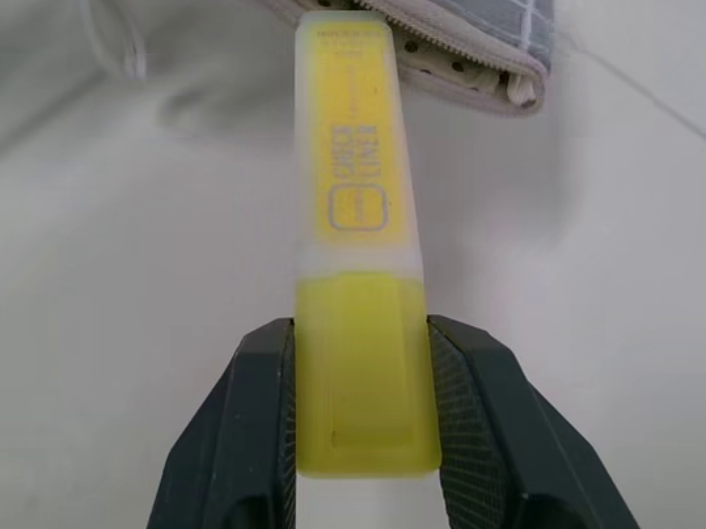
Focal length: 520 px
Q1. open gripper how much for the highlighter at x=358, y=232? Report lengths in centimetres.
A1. Approx. 2.2 cm

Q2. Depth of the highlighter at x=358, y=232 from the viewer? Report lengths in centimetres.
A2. Approx. 9.9 cm

